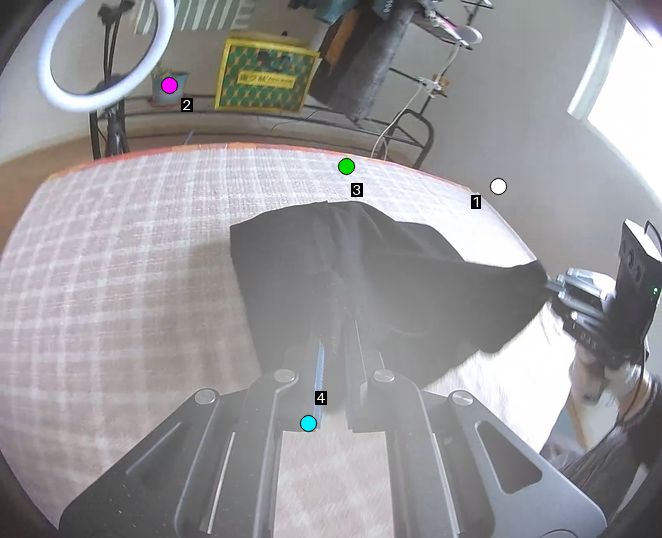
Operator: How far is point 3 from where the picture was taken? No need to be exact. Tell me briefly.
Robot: Close to 468 millimetres.
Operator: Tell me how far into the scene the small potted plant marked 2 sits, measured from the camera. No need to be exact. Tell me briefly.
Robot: Looks like 591 millimetres.
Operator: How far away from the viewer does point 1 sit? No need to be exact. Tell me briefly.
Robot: Close to 1202 millimetres.
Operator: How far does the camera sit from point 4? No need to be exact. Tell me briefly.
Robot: Estimated at 64 millimetres.
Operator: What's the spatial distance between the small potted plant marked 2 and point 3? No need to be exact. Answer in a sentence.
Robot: I get 730 millimetres.
